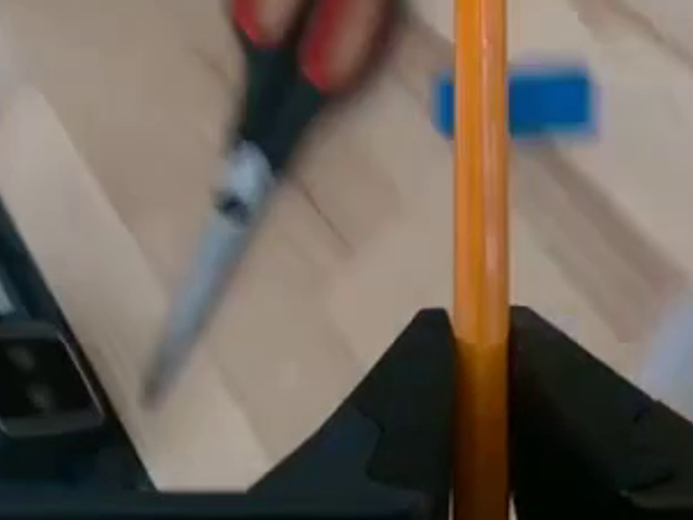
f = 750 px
The spot at (132, 120) lies at roughly 12.2 inches from the camera.
Looking at the spot at (293, 141) and the spot at (666, 136), the one further back is the spot at (293, 141).
The camera sees the spot at (166, 208) at a depth of 11.6 inches.
Between the spot at (606, 217) and the spot at (212, 113), the one that lies farther from the camera is the spot at (212, 113).
